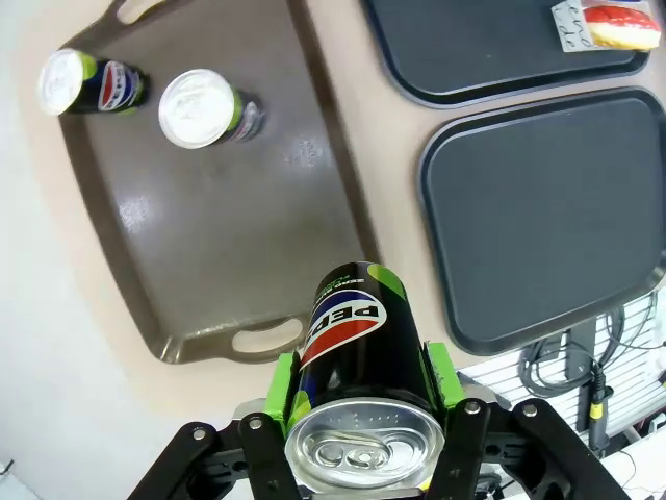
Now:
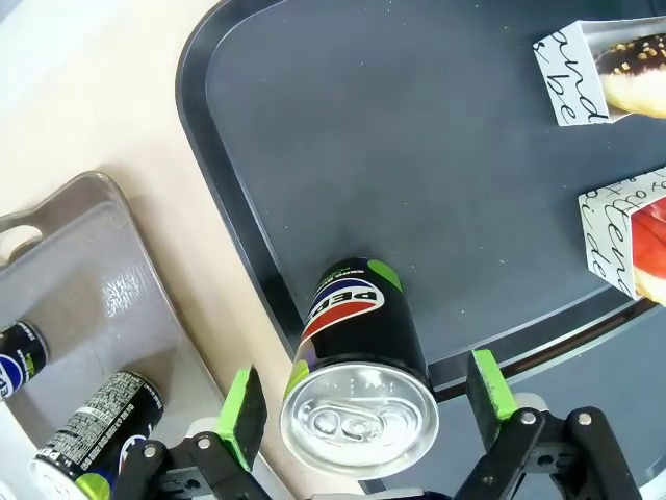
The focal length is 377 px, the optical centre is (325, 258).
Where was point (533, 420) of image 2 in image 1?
on the gripper
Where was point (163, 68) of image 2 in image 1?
out of view
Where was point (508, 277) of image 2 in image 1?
[505, 41]
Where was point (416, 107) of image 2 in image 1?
out of view
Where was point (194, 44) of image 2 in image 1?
out of view
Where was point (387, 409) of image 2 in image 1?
moved
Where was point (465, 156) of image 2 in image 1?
out of view
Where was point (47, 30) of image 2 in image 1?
out of view
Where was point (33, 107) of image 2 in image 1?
out of view
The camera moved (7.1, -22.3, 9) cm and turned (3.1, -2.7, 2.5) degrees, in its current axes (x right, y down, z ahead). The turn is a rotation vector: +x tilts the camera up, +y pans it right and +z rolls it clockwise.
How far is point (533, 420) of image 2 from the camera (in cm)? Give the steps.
Match in image 1: it moves with the camera, so can't triangulate
Depth by eye: about 9.3 cm
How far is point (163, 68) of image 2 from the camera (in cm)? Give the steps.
Match in image 1: out of view, so can't triangulate
Depth by eye: about 17.4 cm
